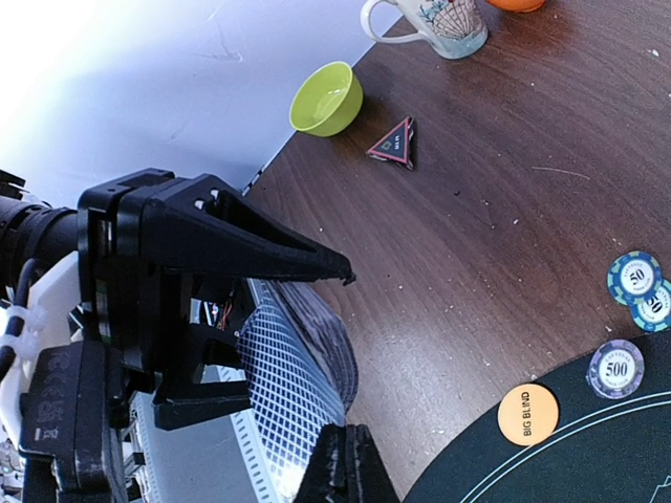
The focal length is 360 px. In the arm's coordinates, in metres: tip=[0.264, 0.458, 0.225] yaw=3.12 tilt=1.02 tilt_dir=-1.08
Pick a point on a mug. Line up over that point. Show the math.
Mug: at (451, 25)
Where the gripper would land: (511, 403)
Offset right in the image ≈ 0.042 m, ignoring height (the point only appears left of the landing spot because of the viewpoint)
Offset up in the image ≈ 0.367 m
Image right, in the arm's axes = (cos(yaw), sin(yaw)) = (cos(3.12), sin(3.12)) = (-1.000, 0.022)
Image up, in the arm's axes = (-sin(yaw), cos(yaw)) = (-0.022, -1.000)
Move = offset right · image right + offset up · image up = 0.042 · (-1.000, 0.022) + 0.367 · (-0.022, -1.000) = (-0.050, -0.366) m
Goal = tip + move = (0.264, 0.458) + (-0.050, -0.366) = (0.214, 0.092) m
Length of the move = √((-0.050)² + (-0.366)²) = 0.369 m
Lined up before the move (within 0.02 m)? 0.369 ≥ 0.02, so no
